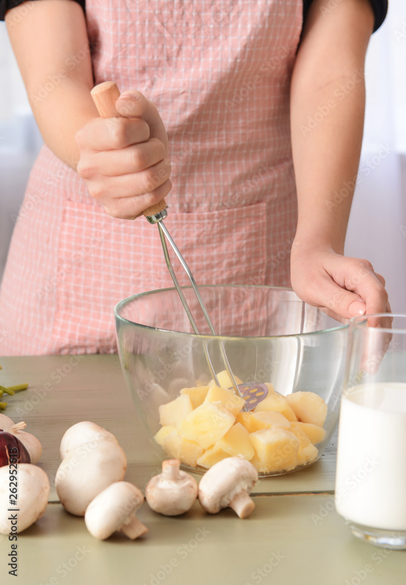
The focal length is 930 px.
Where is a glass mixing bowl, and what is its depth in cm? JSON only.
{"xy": [251, 357], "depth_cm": 82.3}
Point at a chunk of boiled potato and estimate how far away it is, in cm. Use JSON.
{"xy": [207, 423], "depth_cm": 79.7}
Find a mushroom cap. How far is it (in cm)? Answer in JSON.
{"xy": [88, 474], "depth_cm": 75.4}
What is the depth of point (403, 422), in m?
0.694
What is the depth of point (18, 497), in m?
0.725
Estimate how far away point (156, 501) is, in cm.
75.5
